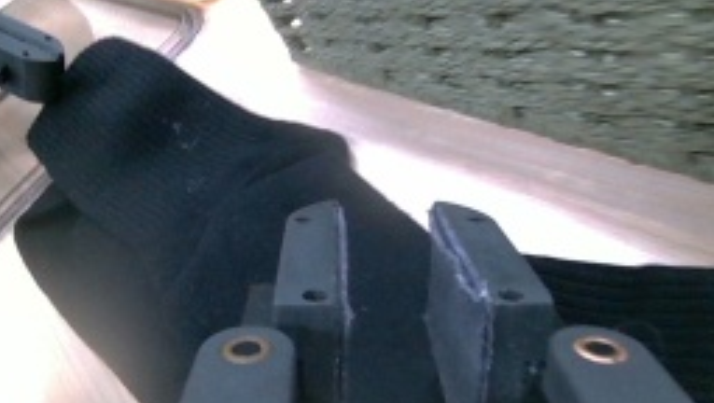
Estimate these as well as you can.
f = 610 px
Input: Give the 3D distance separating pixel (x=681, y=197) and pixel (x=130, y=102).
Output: 19.9 cm
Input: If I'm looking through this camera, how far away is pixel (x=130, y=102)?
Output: 24.4 cm
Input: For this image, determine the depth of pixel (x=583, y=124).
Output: 17.4 cm
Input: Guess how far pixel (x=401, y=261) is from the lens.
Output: 17.2 cm
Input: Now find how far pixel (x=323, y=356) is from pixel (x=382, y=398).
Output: 6.8 cm
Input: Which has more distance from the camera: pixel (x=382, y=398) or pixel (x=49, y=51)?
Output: pixel (x=49, y=51)
